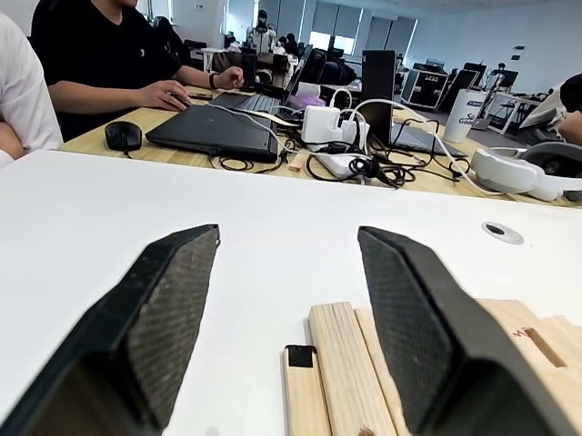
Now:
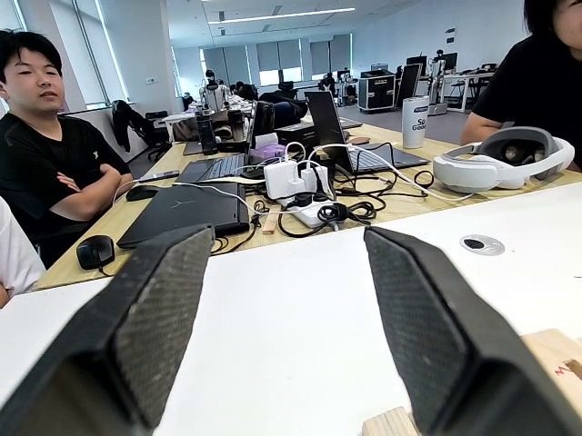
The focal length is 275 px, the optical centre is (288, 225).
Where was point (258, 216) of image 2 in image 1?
[287, 153]
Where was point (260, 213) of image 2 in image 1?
[289, 151]
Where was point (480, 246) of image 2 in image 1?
[500, 233]
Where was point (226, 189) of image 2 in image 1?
[260, 121]
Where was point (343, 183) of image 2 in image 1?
[377, 150]
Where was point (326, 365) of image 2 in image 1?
[334, 280]
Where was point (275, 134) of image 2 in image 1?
[318, 87]
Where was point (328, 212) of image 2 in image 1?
[360, 165]
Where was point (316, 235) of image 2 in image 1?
[340, 183]
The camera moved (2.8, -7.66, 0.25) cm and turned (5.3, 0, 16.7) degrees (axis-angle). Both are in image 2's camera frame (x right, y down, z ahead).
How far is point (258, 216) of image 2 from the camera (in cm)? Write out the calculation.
In image 1: (287, 153)
Lens distortion: small
With the camera's turn undone = (287, 153) rotated by (-5.3, 0, -16.7) degrees = (270, 183)
Disparity in y = 183 − 216 = -33 px
Pixels from centre = 183 − 225 = -42 px
Depth = (focal length × move down − pixels from centre × move ahead) ÷ disparity = (275 × (-7.66) − (-42) × 0.25) ÷ (-33) = (-2106.5 − (-10.5)) ÷ (-33) = -2096 ÷ (-33) = 63.5 cm
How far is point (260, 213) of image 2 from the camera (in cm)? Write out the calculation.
In image 1: (289, 151)
Lens distortion: small
With the camera's turn undone = (289, 151) rotated by (-5.3, 0, -16.7) degrees = (272, 180)
Disparity in y = 180 − 213 = -33 px
Pixels from centre = 180 − 225 = -45 px
Depth = (focal length × move down − pixels from centre × move ahead) ÷ disparity = (275 × (-7.66) − (-45) × 0.25) ÷ (-33) = (-2106.5 − (-11.25)) ÷ (-33) = -2095.25 ÷ (-33) = 63.5 cm
